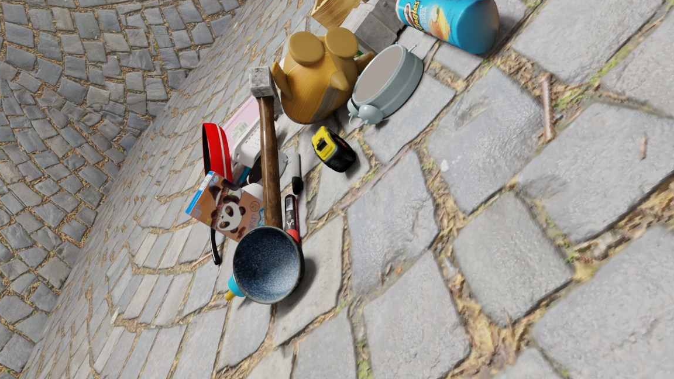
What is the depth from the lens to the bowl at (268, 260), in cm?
80.8
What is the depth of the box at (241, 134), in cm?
138.3
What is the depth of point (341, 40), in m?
1.100
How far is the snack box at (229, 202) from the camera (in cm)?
96.3
